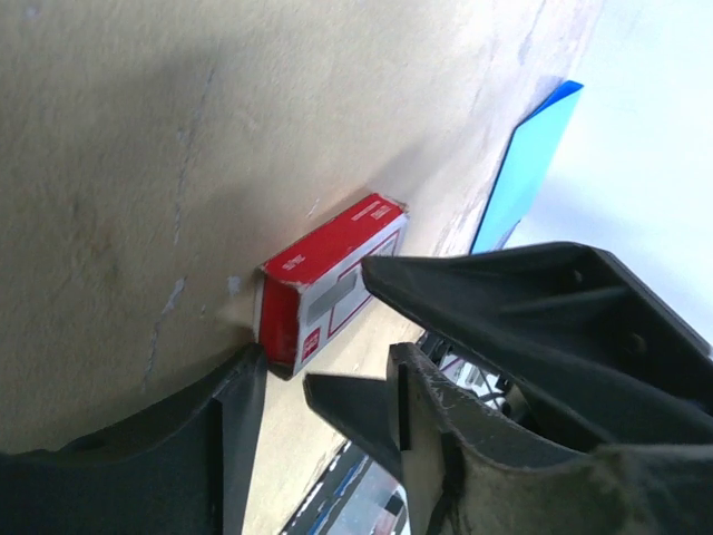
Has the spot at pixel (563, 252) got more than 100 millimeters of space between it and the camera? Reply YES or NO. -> YES.
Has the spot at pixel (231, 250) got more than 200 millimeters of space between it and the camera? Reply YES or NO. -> NO.
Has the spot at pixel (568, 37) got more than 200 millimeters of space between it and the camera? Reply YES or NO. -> YES.
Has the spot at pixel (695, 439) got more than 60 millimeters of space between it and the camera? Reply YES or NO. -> YES.
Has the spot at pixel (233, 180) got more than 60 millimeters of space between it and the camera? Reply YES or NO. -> YES.
